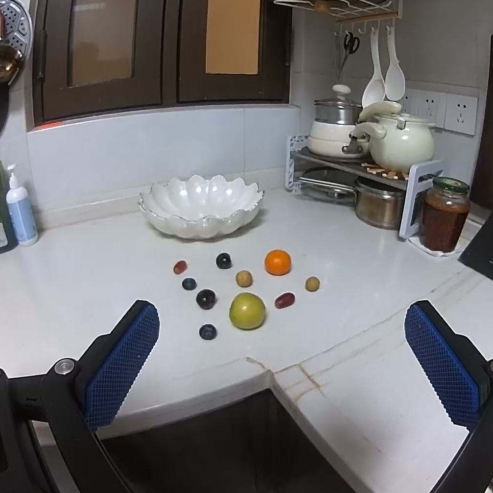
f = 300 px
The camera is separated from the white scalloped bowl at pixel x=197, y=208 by 73.4 cm.
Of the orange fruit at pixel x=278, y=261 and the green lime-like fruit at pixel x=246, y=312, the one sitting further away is the orange fruit.
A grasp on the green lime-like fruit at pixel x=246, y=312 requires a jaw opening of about 4.6 cm.
